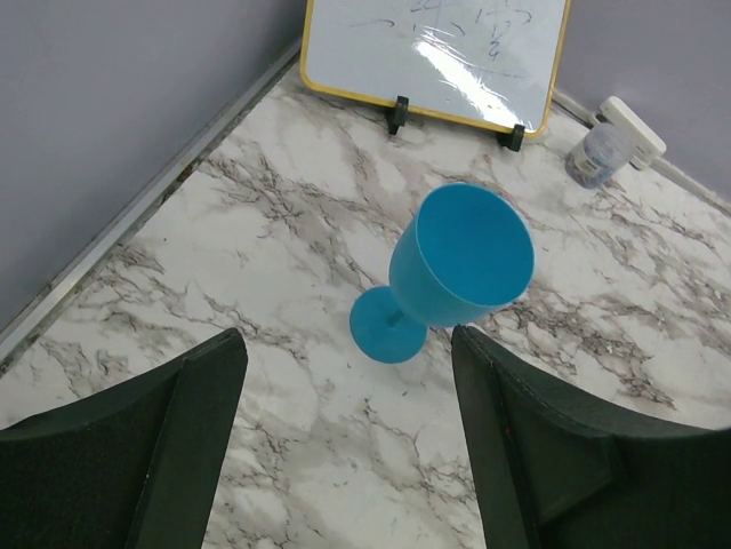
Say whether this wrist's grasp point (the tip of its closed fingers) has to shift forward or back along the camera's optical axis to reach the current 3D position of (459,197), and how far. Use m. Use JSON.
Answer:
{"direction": "forward", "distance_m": 0.144}

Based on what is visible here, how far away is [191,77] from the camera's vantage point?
0.41 m

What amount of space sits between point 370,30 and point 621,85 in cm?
35.9

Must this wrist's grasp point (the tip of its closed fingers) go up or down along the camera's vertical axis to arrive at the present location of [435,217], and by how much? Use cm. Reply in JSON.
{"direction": "up", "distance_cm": 6.1}

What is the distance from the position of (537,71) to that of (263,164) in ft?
1.11

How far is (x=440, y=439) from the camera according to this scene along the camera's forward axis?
0.39m

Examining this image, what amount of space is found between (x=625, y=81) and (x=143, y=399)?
69.4cm

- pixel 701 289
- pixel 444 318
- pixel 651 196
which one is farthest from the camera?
pixel 651 196

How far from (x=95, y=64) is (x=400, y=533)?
40.7 cm

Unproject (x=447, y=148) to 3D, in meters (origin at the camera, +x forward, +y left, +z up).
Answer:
(0.524, -0.091, 0.155)

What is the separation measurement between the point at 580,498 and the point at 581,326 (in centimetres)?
45.8

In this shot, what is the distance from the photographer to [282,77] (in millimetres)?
499

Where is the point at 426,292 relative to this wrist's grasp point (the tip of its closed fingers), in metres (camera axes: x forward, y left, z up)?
(0.119, -0.041, 0.012)

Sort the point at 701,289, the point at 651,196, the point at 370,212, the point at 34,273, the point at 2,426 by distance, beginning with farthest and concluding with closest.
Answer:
the point at 651,196, the point at 701,289, the point at 370,212, the point at 34,273, the point at 2,426

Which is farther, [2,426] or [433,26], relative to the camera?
[433,26]

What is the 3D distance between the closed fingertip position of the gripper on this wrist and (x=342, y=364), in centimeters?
24.7

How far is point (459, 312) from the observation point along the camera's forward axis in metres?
0.27

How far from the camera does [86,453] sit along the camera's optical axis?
0.210 ft

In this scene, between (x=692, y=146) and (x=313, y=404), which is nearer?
(x=313, y=404)

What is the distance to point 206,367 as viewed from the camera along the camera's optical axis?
0.11 metres

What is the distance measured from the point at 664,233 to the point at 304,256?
46.7 cm

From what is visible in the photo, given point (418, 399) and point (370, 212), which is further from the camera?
point (370, 212)

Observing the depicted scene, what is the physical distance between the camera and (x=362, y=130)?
0.50 m

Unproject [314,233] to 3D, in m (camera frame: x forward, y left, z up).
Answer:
(0.432, 0.053, 0.045)

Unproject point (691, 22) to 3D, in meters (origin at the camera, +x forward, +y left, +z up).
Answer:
(0.507, -0.368, 0.295)

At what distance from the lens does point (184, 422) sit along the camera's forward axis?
0.322 ft

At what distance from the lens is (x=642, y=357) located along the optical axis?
482 mm
